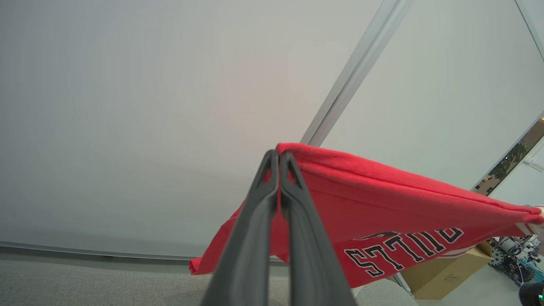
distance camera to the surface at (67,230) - 0.405 metres.
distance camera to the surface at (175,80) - 0.331 metres.
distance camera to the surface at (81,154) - 0.331 metres.
